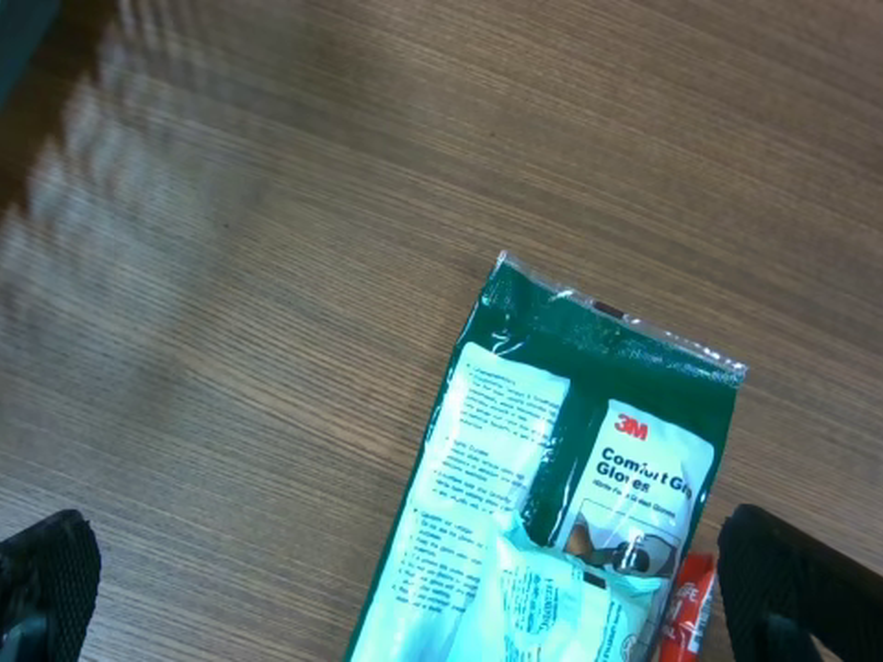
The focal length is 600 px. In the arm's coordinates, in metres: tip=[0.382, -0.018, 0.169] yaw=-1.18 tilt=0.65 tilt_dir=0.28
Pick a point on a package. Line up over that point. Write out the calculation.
Package: at (582, 420)
Where the gripper would land: (372, 482)
Offset right in the picture: about 0.094 m
Offset up in the picture: about 0.028 m
Picture right, in the arm's axes = (cos(yaw), sin(yaw)) = (cos(-1.18), sin(-1.18)) = (0.381, -0.925)
Picture up, in the arm's axes = (-sin(yaw), cos(yaw)) = (0.925, 0.381)
Move = offset right * picture right + offset up * picture up = 0.094 * (0.381, -0.925) + 0.028 * (0.925, 0.381) = (0.062, -0.076) m
Target = tip + move = (0.382, -0.018) + (0.062, -0.076) = (0.444, -0.094) m
Distance to move = sqrt(0.062^2 + (-0.076)^2) = 0.098 m
Lined up before the move (within 0.02 m)? 0.098 >= 0.02, so no
